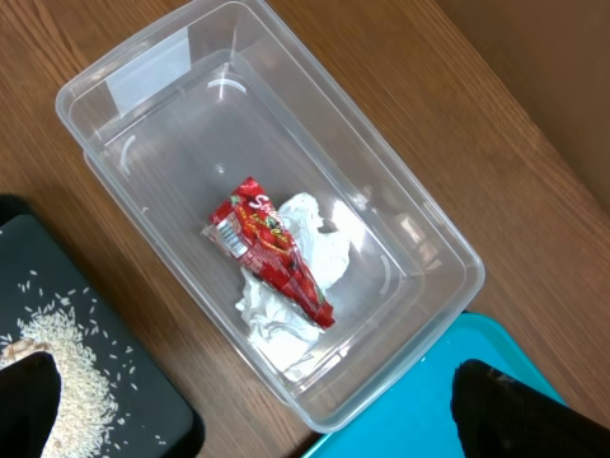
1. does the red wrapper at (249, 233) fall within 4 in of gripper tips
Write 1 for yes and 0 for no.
0
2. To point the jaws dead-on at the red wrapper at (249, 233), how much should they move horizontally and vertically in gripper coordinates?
left: 0.3 in / down: 3.1 in
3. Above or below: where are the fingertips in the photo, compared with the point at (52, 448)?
above
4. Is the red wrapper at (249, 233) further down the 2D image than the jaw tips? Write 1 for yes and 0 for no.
0
